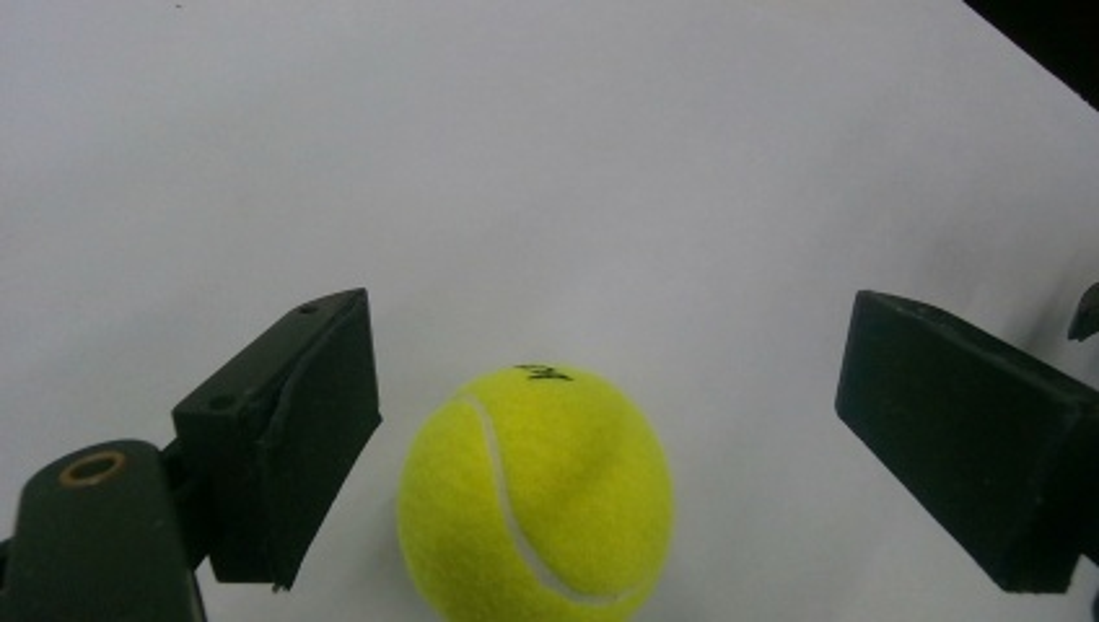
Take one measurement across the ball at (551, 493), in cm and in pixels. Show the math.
True size ~ 6.1 cm
Endpoints: (400, 493), (672, 493)
Size in pixels = 672 - 400 = 272 px
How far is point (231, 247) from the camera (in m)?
0.18
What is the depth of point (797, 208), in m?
0.24
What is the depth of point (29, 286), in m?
0.16
